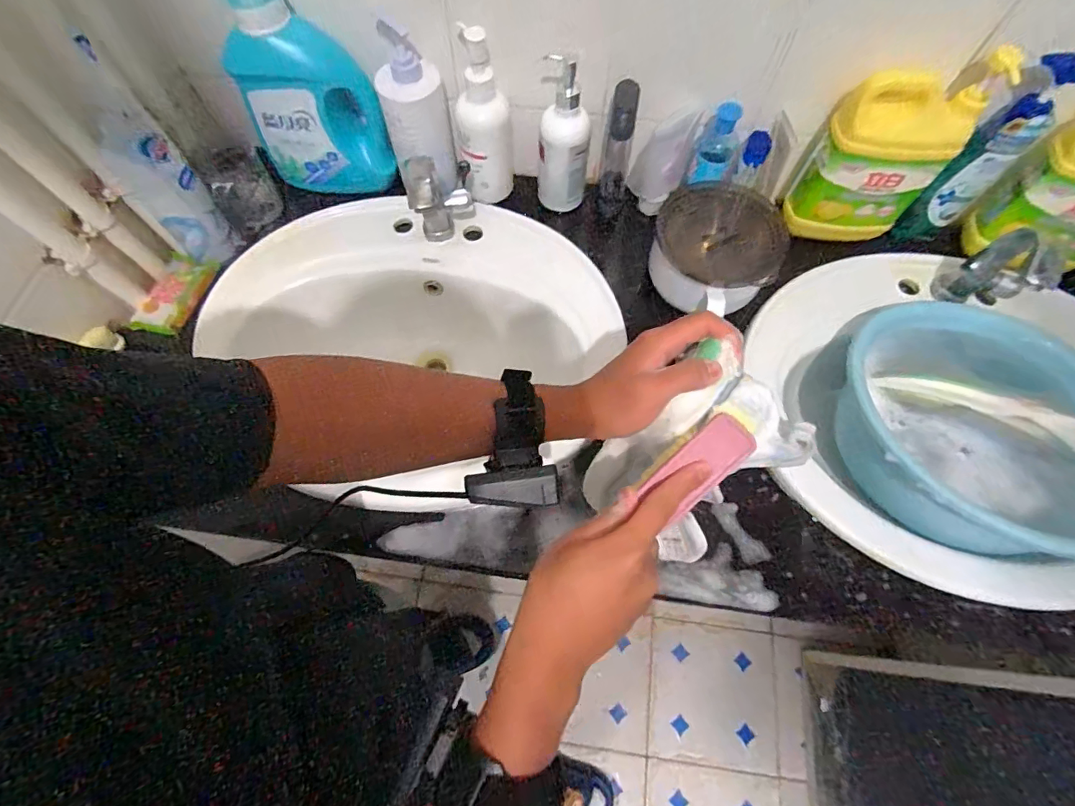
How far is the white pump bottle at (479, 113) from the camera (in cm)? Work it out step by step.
Edge pixels: (473, 25), (489, 203)
Real size ≈ 24.0 cm
Size in pixels = √((489 - 473)² + (203 - 25)²) = 179 px
Focal length ≈ 490 px
Distance = focal length × real size / size in pixels = 490 × 24.0 / 179 = 65.7 cm
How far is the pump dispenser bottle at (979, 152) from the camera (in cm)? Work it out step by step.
Edge pixels: (1074, 53), (917, 242)
Real size ≈ 31.0 cm
Size in pixels = √((1074 - 917)² + (242 - 53)²) = 246 px
Distance = focal length × real size / size in pixels = 490 × 31.0 / 246 = 61.7 cm
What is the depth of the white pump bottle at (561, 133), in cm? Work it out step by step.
Edge pixels: (570, 56), (559, 213)
Real size ≈ 21.4 cm
Size in pixels = √((570 - 559)² + (213 - 56)²) = 157 px
Distance = focal length × real size / size in pixels = 490 × 21.4 / 157 = 66.8 cm
